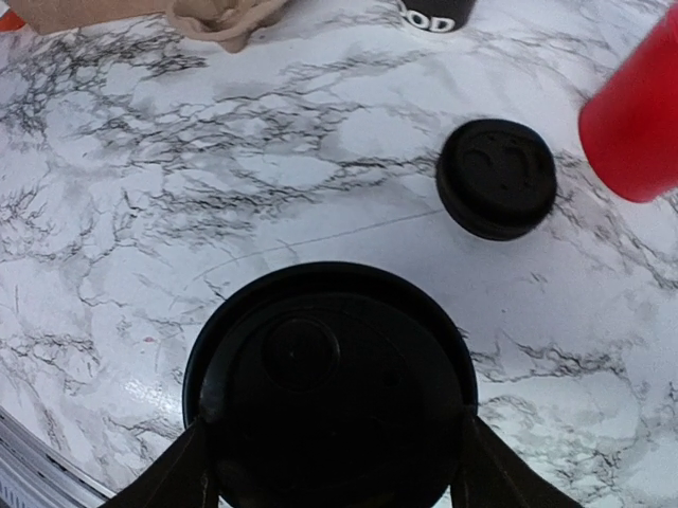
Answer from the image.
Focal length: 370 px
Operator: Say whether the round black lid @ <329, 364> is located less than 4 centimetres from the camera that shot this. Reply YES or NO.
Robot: NO.
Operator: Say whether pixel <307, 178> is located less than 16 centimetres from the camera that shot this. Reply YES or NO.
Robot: NO.
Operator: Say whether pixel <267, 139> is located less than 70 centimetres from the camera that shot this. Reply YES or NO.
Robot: YES.
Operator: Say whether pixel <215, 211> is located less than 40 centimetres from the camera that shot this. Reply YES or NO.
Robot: YES.
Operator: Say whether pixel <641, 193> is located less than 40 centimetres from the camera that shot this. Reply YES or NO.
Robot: YES.
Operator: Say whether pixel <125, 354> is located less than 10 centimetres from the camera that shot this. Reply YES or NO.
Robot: NO.
